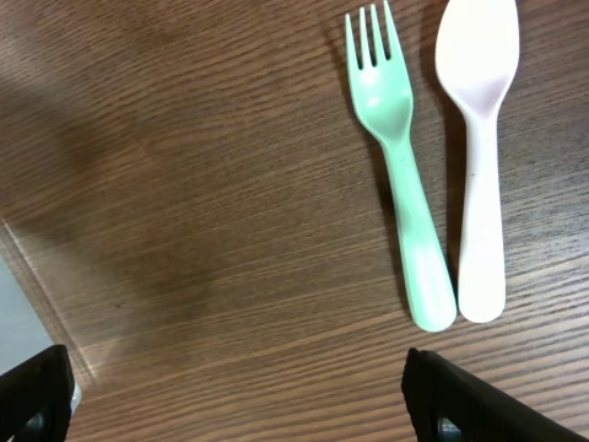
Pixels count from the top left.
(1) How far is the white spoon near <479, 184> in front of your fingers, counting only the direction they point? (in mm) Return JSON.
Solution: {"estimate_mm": 98}
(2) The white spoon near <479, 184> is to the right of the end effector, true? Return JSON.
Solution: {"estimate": true}
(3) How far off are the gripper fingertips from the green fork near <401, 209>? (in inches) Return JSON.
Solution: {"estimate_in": 4.9}
